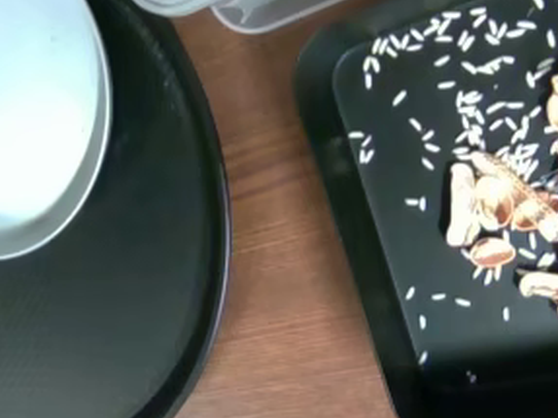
what depth is the spot at (308, 123) at
Roughly is fine.
=> 28 cm
what depth is the spot at (286, 82) at
Roughly is fine.
=> 31 cm
what depth is the spot at (313, 53) at
Roughly is fine.
=> 28 cm
